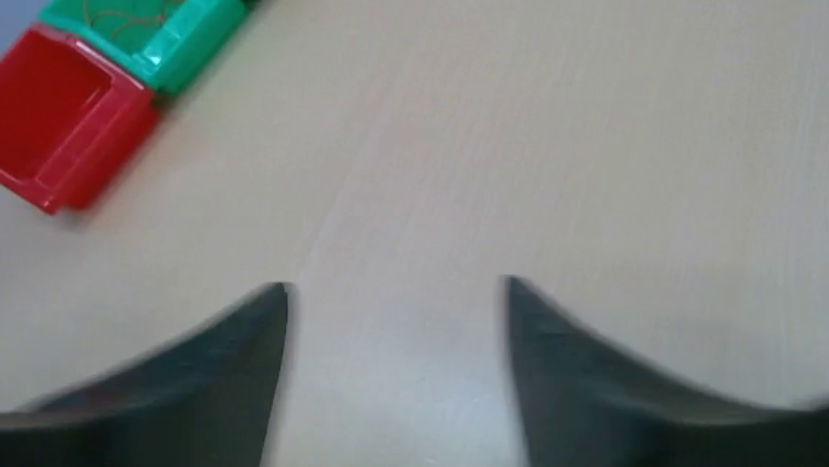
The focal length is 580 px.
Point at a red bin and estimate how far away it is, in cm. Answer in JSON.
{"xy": [56, 116], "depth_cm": 55.1}
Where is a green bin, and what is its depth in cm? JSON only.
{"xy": [154, 2], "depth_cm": 57.6}
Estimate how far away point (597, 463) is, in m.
0.069
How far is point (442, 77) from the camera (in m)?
0.329
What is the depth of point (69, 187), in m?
0.426
